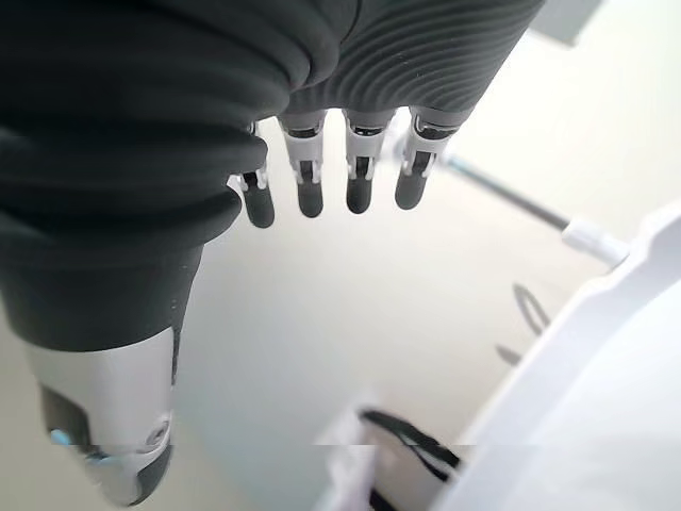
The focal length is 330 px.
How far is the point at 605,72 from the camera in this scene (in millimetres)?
514

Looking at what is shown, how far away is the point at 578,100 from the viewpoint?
0.529m

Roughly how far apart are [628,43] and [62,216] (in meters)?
0.755

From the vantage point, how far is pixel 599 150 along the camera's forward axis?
517mm

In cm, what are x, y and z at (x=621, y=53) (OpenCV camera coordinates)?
(45.2, -32.7, 50.7)

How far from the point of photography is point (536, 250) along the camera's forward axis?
54.1 centimetres

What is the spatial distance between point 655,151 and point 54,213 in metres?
0.705

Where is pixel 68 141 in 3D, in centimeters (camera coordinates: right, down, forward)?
(-3.0, -1.3, 3.7)

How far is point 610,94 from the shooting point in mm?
513

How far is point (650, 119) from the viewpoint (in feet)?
1.618

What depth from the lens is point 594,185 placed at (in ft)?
1.701

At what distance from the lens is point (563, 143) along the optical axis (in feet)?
1.759

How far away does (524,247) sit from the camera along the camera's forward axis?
21.53 inches

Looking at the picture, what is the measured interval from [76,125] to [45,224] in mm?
13

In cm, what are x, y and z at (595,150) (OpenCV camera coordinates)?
(41.5, -17.6, 52.0)
